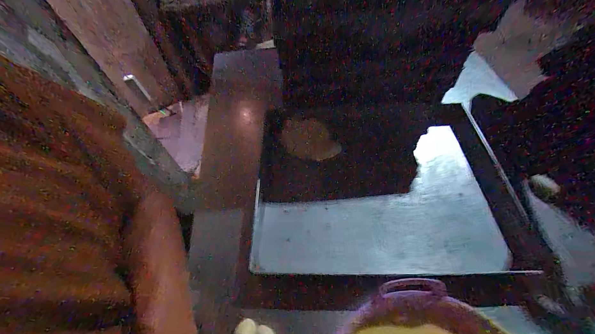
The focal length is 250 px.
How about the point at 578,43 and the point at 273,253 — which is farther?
the point at 578,43

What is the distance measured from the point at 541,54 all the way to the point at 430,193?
1.452ft

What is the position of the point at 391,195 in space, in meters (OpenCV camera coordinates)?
(0.208, 0.064, 0.555)

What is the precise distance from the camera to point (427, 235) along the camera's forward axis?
0.511 metres

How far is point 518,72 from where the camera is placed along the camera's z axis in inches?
25.12

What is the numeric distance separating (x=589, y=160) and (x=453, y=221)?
0.287 m

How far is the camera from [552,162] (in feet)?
1.755

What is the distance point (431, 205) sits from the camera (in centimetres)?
54.4

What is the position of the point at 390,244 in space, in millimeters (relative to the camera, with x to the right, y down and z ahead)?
(187, 156, 504)

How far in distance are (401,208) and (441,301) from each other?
8.50 inches

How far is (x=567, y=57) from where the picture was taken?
1.935ft

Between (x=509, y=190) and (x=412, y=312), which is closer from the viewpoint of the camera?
(x=412, y=312)

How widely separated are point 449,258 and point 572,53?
568mm

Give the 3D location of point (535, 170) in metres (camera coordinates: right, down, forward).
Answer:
(0.527, 0.008, 0.554)

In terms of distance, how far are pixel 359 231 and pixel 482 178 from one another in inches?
14.11

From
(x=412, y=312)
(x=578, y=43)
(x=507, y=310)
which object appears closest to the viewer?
(x=412, y=312)

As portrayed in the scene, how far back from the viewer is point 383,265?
48.2 centimetres

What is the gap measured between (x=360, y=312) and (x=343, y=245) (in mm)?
162

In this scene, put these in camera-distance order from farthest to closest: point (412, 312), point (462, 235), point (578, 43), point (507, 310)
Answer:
point (578, 43)
point (462, 235)
point (507, 310)
point (412, 312)

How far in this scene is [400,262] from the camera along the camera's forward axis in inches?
19.03

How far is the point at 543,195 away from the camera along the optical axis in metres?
0.547

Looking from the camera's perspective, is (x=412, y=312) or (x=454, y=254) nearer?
(x=412, y=312)

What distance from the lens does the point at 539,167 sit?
1.801 ft
